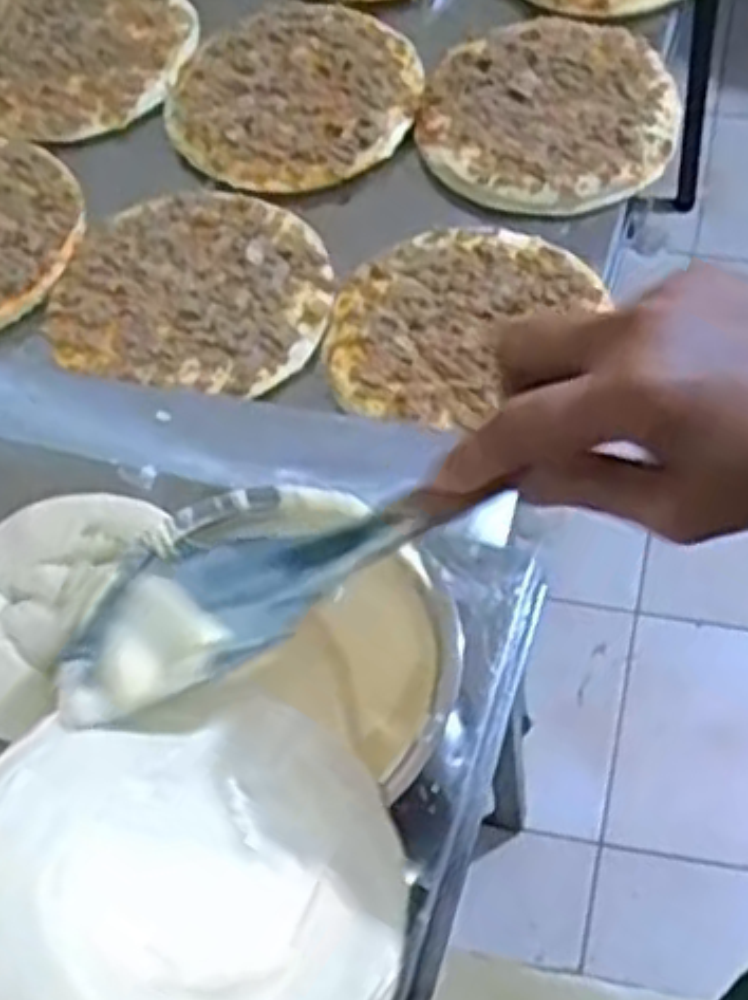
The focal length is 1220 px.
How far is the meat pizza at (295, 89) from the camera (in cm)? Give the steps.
Edges: (164, 102), (420, 102)
Real span ≈ 21.1 cm
Span in pixels = 420 - 164 = 256 px
Depth = focal length · real span / span in pixels = 1220 · 21.1 / 256 = 100.6 cm
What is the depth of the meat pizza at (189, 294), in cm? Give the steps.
Edges: (49, 295), (336, 295)
Real span ≈ 21.3 cm
Span in pixels = 336 - 49 = 287 px
Depth = focal length · real span / span in pixels = 1220 · 21.3 / 287 = 90.5 cm
